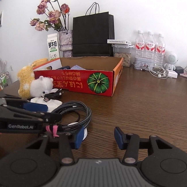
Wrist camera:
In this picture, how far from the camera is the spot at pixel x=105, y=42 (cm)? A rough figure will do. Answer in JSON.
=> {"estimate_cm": 56}
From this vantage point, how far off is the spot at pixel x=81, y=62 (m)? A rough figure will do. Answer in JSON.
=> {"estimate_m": 0.51}
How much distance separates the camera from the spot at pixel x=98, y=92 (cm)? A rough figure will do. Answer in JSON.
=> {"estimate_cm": 29}
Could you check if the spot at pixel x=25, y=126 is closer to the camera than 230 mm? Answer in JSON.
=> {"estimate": true}
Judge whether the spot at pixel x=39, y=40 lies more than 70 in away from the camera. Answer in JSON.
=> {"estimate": false}
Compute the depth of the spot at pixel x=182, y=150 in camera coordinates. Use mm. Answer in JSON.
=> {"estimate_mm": 116}
